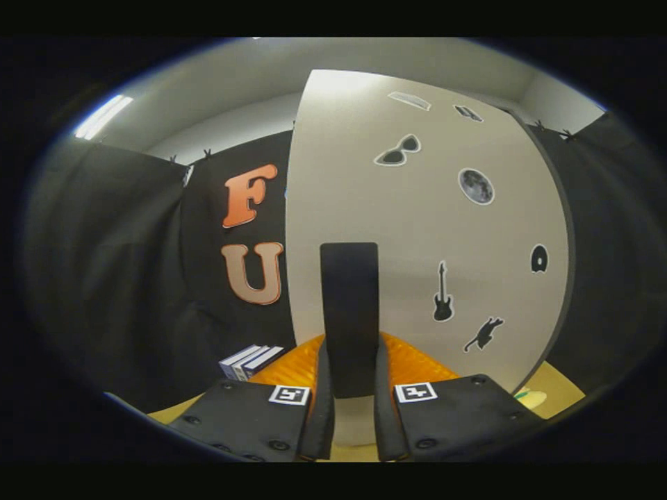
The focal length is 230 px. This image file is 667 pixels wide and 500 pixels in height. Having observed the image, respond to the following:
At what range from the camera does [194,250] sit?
952mm

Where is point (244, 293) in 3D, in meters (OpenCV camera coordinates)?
(-0.368, 0.201, 0.875)

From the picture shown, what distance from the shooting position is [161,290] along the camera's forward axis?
84.5 cm

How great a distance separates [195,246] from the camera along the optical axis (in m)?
0.955

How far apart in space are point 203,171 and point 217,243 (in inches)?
20.89

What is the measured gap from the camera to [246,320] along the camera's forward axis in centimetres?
86.2

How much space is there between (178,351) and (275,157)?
3.817ft

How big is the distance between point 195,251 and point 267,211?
0.435 m

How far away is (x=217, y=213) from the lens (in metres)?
0.964

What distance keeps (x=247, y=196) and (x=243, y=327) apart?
2.121 ft

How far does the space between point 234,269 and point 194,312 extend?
13.54 inches

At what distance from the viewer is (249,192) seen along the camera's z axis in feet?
3.089

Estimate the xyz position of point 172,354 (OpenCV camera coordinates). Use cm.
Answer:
(-81.6, 57.2, 79.6)

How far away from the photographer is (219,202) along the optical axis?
0.974 meters

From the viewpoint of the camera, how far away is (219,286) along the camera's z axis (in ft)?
2.968

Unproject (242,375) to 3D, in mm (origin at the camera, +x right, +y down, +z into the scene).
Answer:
(-248, 369, 474)

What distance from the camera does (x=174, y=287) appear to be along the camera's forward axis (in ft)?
2.910

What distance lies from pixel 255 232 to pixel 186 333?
0.655m
